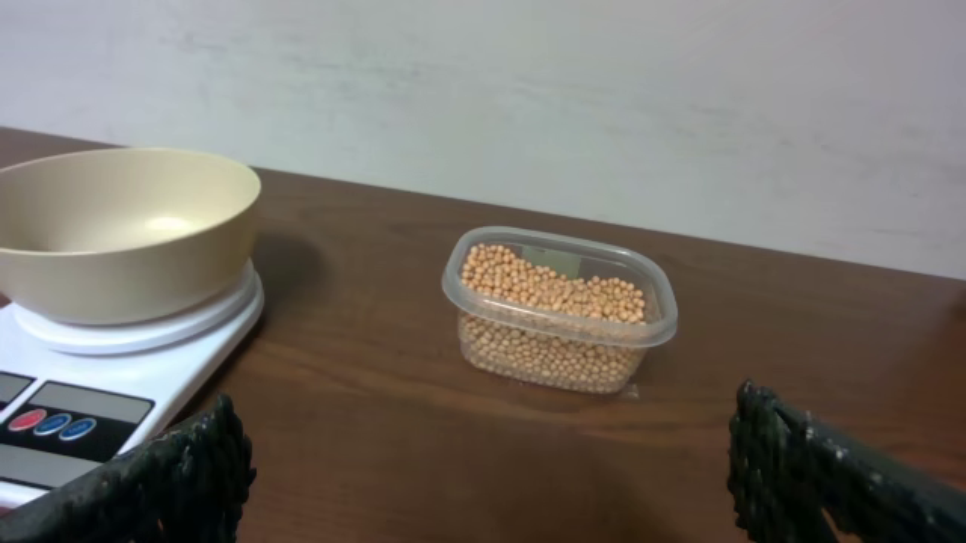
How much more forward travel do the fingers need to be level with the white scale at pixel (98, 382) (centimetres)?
Around 15.3 cm to go.
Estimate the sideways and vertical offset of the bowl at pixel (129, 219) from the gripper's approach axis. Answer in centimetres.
The alignment correction needed for the bowl at pixel (129, 219) in the gripper's own frame is 27.0 cm to the left and 4.8 cm down.
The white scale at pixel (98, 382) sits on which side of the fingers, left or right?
Going by the photo, left.
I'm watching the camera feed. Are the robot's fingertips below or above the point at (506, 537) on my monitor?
The robot's fingertips appear above the point at (506, 537) in the frame.
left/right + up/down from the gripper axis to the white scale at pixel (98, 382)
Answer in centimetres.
The gripper should go 21.9 cm to the left and 10.4 cm down.
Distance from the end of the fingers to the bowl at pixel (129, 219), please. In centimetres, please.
39.2 cm, roughly.
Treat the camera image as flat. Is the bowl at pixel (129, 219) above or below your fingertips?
In the camera image, the bowl at pixel (129, 219) is above the fingertips.
